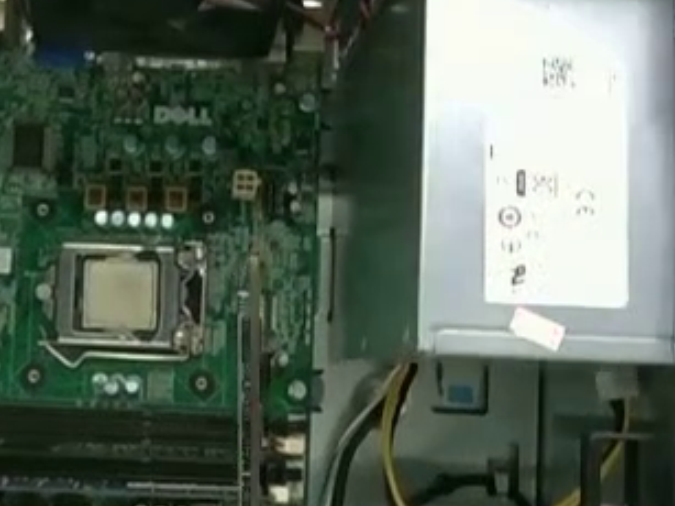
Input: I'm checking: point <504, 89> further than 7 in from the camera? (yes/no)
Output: Yes.
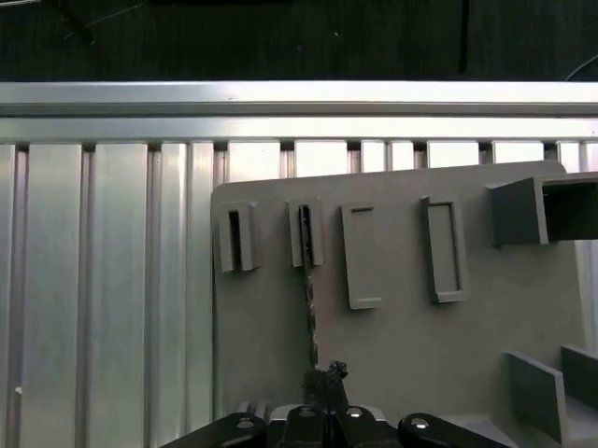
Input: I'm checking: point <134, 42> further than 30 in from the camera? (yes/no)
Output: Yes.
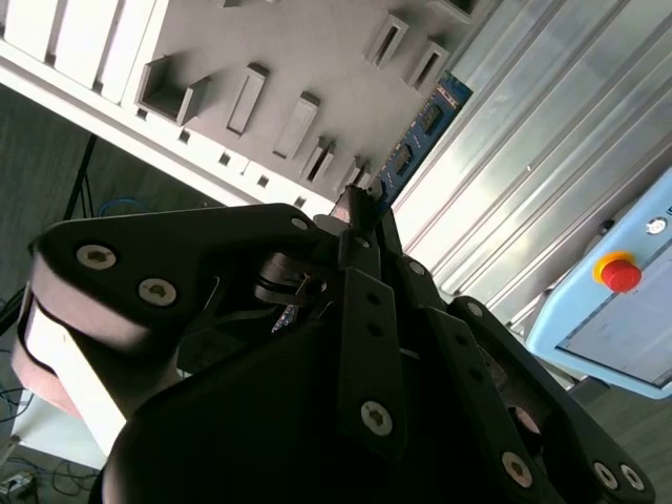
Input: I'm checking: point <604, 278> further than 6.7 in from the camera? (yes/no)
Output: Yes.
